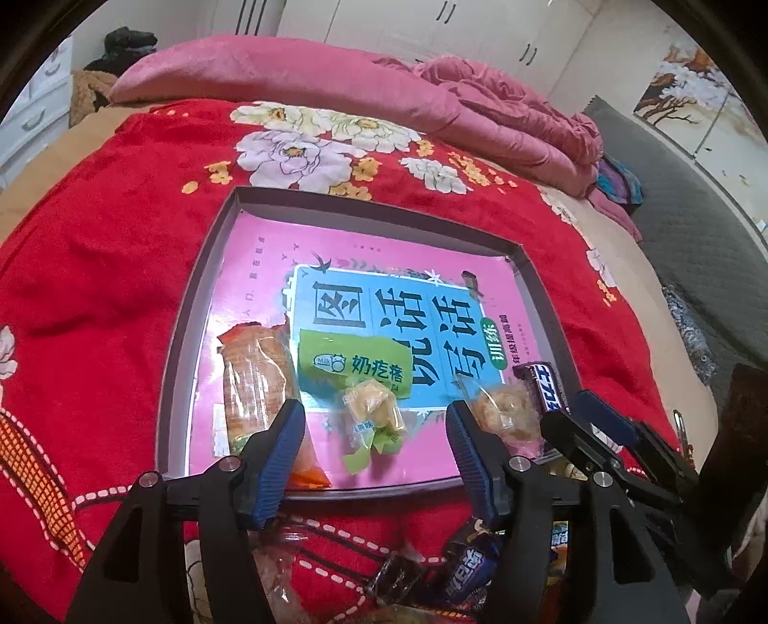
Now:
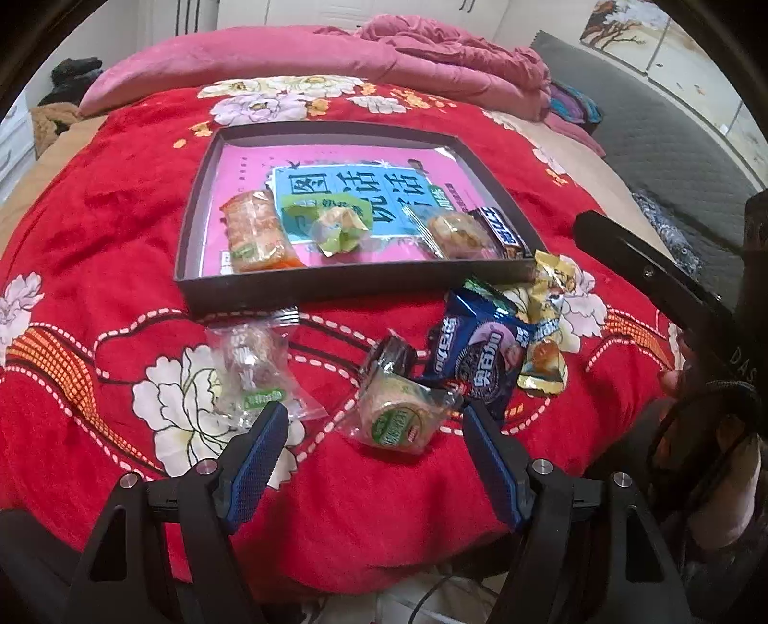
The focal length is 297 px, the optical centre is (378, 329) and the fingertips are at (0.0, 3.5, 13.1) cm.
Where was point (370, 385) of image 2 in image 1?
[375, 611]
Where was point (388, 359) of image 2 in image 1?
[398, 593]
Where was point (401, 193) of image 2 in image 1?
[449, 332]
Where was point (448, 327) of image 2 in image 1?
[470, 561]
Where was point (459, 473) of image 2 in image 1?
out of view
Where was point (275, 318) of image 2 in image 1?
[282, 532]
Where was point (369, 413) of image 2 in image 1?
out of view
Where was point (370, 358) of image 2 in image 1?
[380, 577]
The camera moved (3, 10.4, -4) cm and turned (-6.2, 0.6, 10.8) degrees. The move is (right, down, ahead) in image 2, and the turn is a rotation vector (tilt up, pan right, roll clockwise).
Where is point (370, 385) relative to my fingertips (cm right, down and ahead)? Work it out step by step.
In image 1: (375, 611)
Lens distortion: too large to triangulate
Depth by eye ≈ 15.0 cm
Right of the camera = (x - centre x) · depth / focal length = (370 - 378) · 15.0 / 297 = -0.4 cm
Down from the camera = (y - centre y) · depth / focal length = (385 - 329) · 15.0 / 297 = 2.8 cm
Offset = (right, down, depth) - fingertips = (-0.4, 2.8, 15.0) - (0.0, 3.5, 13.1) = (-0.4, -0.7, 1.9) cm
Would closing now pinch that exact spot? no
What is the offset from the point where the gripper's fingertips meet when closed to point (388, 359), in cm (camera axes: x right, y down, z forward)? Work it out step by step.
In image 1: (398, 593)
Lens distortion: too large to triangulate
Depth by eye ≈ 16.7 cm
Right of the camera = (x - centre x) · depth / focal length = (388 - 378) · 16.7 / 297 = 0.6 cm
Down from the camera = (y - centre y) · depth / focal length = (359 - 329) · 16.7 / 297 = 1.7 cm
Offset = (right, down, depth) - fingertips = (0.6, 1.7, 16.7) - (0.0, 3.5, 13.1) = (0.6, -1.8, 3.6) cm
Would closing now pinch that exact spot? no
